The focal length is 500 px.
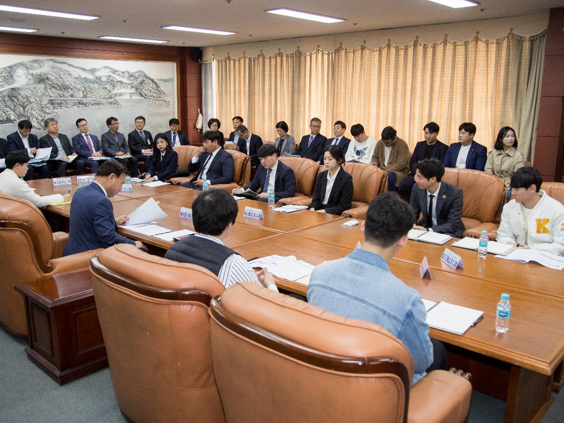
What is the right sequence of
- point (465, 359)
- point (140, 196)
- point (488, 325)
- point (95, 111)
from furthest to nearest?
1. point (95, 111)
2. point (140, 196)
3. point (465, 359)
4. point (488, 325)

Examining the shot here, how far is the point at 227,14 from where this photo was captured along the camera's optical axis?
6.57 metres

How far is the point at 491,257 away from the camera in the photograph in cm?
297

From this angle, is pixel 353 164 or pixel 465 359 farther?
pixel 353 164

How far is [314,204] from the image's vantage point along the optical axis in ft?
16.3

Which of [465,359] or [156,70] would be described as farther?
[156,70]

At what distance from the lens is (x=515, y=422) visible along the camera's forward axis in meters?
2.16

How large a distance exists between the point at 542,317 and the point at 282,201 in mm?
3226

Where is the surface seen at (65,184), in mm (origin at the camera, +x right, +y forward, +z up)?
(-2453, 5561, 307)

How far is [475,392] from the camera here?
2789 mm

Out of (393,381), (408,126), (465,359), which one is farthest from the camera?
(408,126)

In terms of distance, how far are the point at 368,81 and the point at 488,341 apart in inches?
276

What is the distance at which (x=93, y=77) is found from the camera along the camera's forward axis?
9.58 metres

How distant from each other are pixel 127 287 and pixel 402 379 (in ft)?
3.44

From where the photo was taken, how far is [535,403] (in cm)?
240

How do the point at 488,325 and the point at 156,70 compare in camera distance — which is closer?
the point at 488,325

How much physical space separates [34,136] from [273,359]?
26.8 feet

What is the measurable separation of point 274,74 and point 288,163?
432cm

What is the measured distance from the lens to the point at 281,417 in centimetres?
143

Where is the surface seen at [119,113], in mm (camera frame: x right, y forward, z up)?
(-3306, 10035, 1994)

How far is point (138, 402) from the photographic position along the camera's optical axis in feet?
6.93

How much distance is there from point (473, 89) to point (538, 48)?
97 centimetres

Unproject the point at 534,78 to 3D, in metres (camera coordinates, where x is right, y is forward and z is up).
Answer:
(3.36, 6.70, 1.77)
